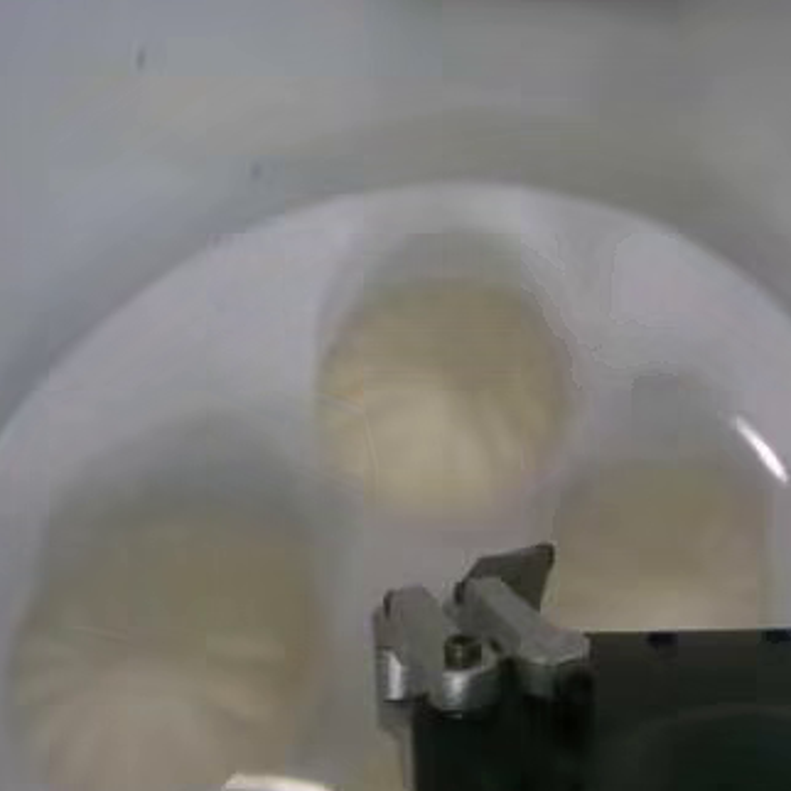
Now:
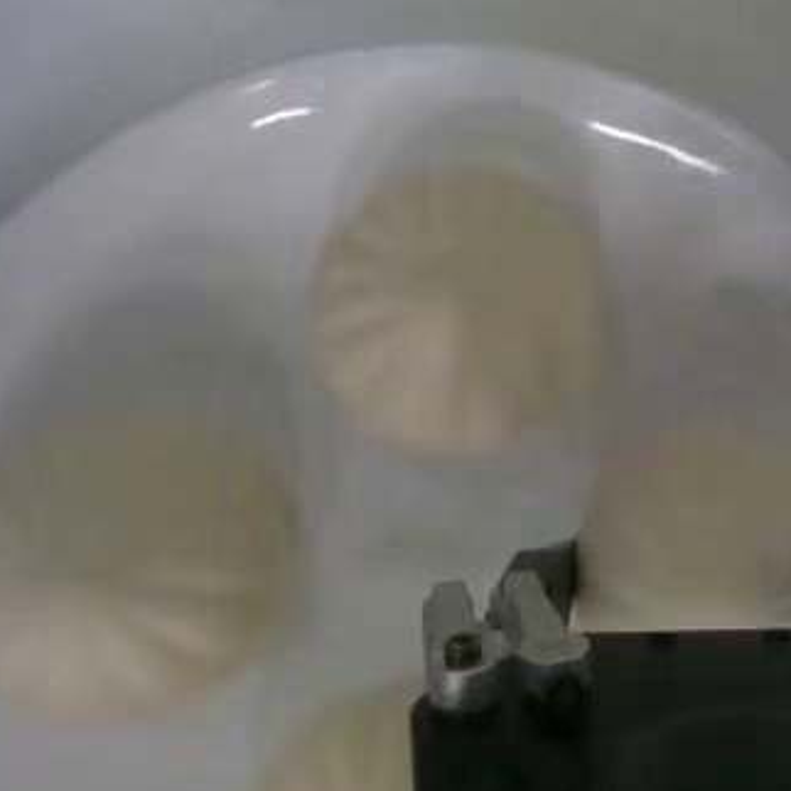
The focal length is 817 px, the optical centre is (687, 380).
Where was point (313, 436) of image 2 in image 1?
[322, 526]
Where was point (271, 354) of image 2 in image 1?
[279, 460]
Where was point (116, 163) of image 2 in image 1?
[138, 311]
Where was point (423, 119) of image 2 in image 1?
[394, 247]
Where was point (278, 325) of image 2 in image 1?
[284, 433]
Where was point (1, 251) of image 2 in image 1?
[42, 396]
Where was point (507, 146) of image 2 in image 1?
[465, 261]
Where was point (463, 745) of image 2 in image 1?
on the gripper
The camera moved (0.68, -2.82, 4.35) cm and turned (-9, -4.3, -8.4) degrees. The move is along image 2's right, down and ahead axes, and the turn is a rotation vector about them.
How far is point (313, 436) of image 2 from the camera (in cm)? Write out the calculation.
Same point in image 1: (322, 526)
Lens distortion: small
With the camera's turn undone = (322, 526) rotated by (9, 4.3, 8.4) degrees = (389, 346)
Disparity in y = 346 - 436 = -90 px
Pixels from centre = 346 - 380 = -34 px
Depth = (focal length · move down - pixels from centre · move ahead) / disparity = (817 · (-2.82) - (-34) · 4.35) / (-90) = (-2303.94 - (-147.9)) / (-90) = -2156.04 / (-90) = 24.0 cm
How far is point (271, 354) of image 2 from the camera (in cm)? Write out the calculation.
Same point in image 1: (279, 460)
Lens distortion: small
With the camera's turn undone = (279, 460) rotated by (9, 4.3, 8.4) degrees = (354, 277)
Disparity in x = 354 - 271 = 83 px
Pixels from centre = 354 - 687 = -333 px
Depth = (focal length · move right - pixels from centre · move ahead) / disparity = (817 · 0.68 - (-333) · 4.35) / 83 = (555.56 - (-1448.55)) / 83 = 2004.11 / 83 = 24.1 cm
